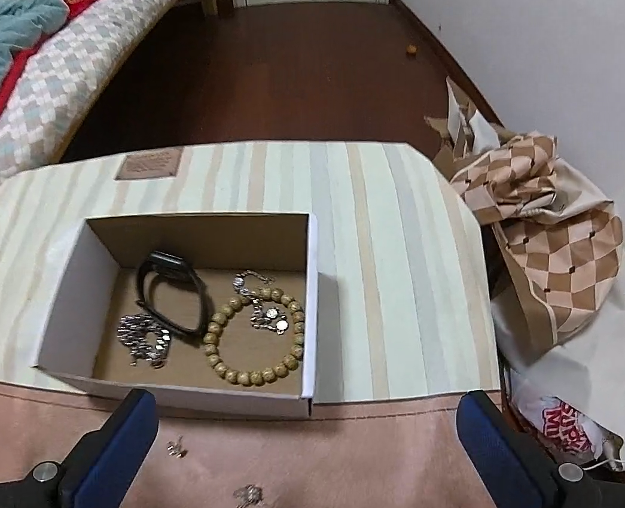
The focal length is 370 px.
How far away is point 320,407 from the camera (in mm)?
239

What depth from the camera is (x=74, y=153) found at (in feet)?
3.587

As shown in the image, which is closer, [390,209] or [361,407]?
[361,407]

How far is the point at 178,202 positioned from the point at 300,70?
1218 mm

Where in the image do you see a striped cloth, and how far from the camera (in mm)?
(387, 254), 308 mm

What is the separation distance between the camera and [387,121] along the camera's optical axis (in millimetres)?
1157

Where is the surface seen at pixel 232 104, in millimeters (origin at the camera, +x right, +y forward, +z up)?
(-276, 1211, 533)

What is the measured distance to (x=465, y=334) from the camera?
0.268 m

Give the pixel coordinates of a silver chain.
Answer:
(145,340)

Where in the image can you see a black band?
(175, 295)

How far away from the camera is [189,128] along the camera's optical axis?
3.733 feet

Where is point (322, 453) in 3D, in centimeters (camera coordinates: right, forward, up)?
(0.7, 22.0, -13.3)

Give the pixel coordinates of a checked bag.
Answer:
(549,218)

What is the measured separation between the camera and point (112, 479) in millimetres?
66

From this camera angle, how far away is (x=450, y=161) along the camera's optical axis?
2.468 feet

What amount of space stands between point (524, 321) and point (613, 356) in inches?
7.92

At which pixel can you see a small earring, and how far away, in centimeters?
(176,448), 21.9 centimeters

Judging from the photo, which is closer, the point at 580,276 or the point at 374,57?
the point at 580,276

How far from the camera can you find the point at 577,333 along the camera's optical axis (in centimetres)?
55.2

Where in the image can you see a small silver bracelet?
(265, 310)

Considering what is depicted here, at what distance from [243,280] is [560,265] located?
59.5 centimetres

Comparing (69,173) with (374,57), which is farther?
(374,57)

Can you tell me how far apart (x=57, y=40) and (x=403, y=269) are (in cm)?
88.9
